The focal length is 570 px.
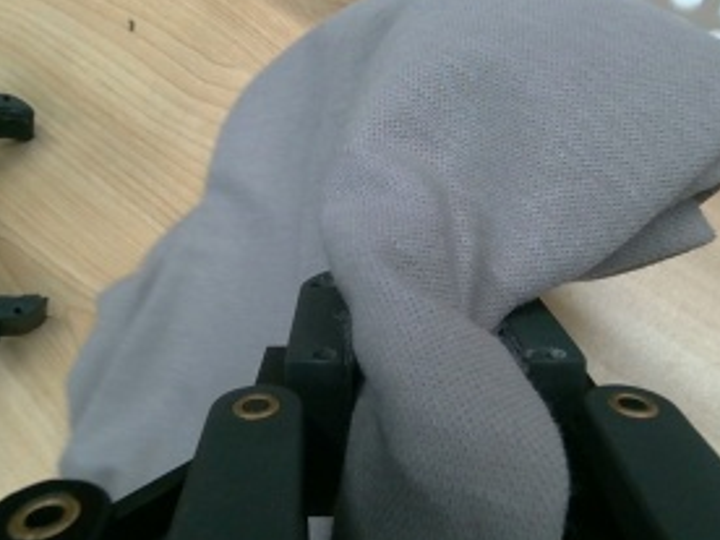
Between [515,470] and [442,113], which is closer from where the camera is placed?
[515,470]

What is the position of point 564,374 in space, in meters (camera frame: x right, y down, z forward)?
(0.029, 0.015, 0.079)

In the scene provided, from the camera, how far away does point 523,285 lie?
8.6cm

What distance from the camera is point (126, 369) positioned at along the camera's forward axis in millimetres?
218

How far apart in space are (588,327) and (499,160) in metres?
0.121

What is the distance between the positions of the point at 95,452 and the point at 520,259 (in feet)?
0.634

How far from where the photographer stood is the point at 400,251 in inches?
3.26

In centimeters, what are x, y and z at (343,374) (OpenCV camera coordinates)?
(-0.2, 1.4, 7.9)

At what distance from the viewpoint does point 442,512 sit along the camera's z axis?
6.5 centimetres

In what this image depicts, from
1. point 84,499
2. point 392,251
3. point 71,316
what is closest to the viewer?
point 84,499

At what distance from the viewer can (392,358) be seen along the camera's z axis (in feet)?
0.240

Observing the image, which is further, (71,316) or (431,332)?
(71,316)

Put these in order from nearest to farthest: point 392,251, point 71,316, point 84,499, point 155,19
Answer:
point 84,499 < point 392,251 < point 71,316 < point 155,19

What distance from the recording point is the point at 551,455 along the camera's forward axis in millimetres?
64

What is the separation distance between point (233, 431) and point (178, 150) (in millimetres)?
211

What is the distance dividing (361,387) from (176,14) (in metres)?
0.257

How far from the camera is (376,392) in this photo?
0.244ft

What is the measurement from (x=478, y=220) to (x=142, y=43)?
25.0 centimetres

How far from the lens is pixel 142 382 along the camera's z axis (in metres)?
0.215

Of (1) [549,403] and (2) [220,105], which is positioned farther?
(2) [220,105]

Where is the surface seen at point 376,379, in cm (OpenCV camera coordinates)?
(0.2, 1.4, 7.4)

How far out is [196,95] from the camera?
259mm

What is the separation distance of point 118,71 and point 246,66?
69 millimetres
